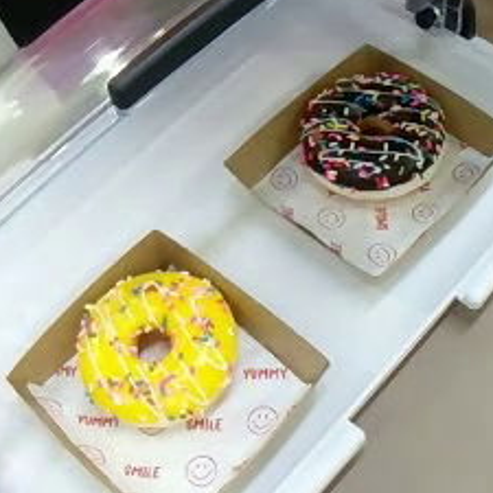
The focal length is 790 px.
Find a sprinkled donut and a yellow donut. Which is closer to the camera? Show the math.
Sprinkled donut: at (371, 132), depth ≈ 49.7 cm
Yellow donut: at (180, 307), depth ≈ 44.3 cm
Depths: 44.3 < 49.7
Closer to the camera: yellow donut
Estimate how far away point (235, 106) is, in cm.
55.6
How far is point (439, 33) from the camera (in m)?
0.565
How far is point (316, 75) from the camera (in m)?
0.569
